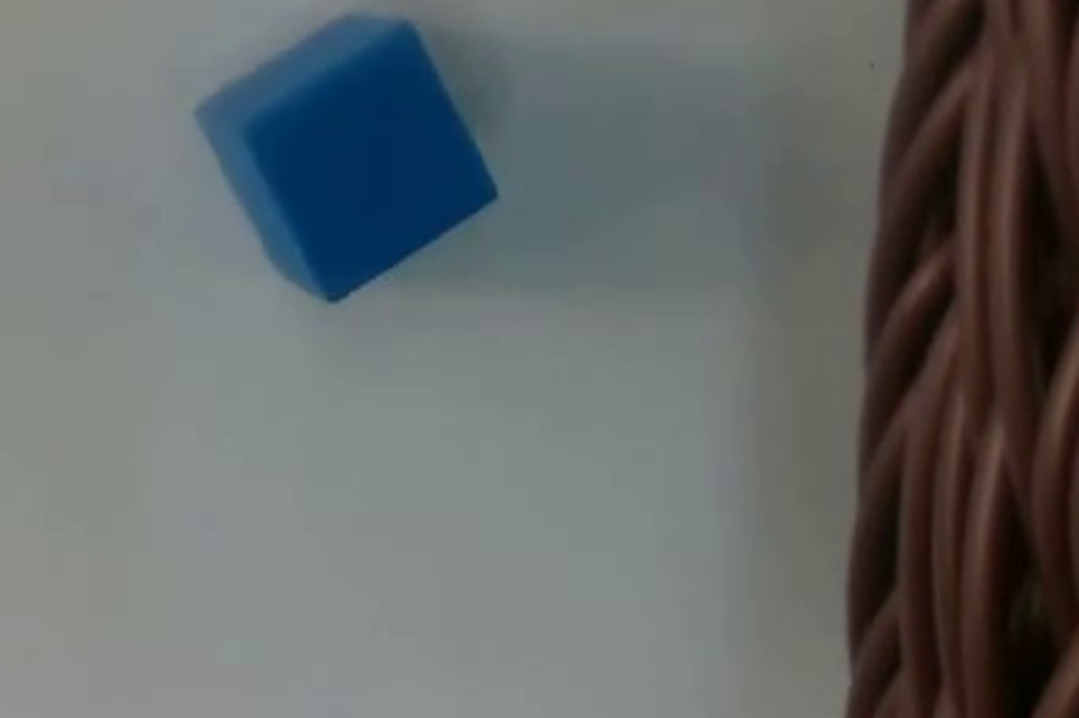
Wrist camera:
[request] Verify: width of the blue block > 48mm? Yes or no?
[reply] No.
